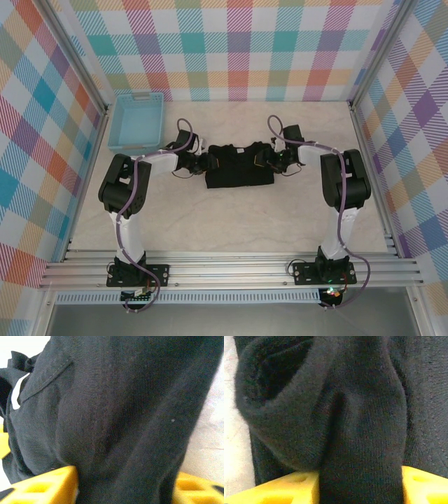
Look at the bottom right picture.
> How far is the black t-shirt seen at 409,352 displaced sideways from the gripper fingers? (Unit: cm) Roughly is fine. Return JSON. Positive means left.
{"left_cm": -2}
